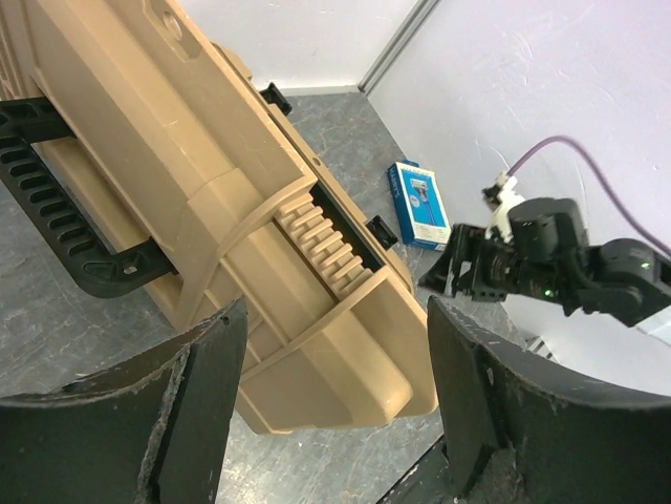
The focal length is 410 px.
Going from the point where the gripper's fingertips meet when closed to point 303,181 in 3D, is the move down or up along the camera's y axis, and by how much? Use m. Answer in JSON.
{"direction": "up", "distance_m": 0.052}

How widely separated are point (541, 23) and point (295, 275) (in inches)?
31.05

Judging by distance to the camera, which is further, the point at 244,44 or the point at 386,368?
the point at 244,44

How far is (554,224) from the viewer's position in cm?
43.6

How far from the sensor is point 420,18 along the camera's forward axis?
0.882 metres

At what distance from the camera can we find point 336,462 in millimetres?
564

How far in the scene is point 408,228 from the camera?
832 mm

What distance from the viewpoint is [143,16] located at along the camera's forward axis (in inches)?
7.85

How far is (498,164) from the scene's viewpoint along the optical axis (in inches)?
34.12

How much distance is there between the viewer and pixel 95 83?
20.4cm

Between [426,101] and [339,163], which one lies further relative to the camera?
[426,101]

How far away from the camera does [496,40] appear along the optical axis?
798mm

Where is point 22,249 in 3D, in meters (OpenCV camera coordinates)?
(-0.381, -0.005, 0.485)

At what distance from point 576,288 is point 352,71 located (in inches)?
29.18

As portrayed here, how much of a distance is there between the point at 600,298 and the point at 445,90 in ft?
2.067

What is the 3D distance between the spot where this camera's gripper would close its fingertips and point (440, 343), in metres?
0.041

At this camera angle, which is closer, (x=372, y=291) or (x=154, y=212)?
(x=372, y=291)

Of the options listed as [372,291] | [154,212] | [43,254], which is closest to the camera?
[372,291]

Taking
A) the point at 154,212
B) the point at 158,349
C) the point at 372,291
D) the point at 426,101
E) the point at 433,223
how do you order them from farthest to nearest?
the point at 426,101
the point at 433,223
the point at 154,212
the point at 372,291
the point at 158,349

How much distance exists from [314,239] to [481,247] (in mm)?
393

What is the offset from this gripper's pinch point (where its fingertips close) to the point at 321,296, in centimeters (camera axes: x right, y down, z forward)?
(-0.7, 0.1, 4.2)

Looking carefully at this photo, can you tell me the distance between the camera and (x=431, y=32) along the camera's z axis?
88.8cm

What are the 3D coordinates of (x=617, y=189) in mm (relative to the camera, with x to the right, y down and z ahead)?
(490, -113, 724)

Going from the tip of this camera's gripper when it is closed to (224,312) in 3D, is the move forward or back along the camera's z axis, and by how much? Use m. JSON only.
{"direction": "back", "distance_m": 0.022}

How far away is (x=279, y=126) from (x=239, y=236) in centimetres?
39.7

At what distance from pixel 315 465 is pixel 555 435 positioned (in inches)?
21.85

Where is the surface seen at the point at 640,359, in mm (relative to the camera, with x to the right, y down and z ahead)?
(573, 204, 780)
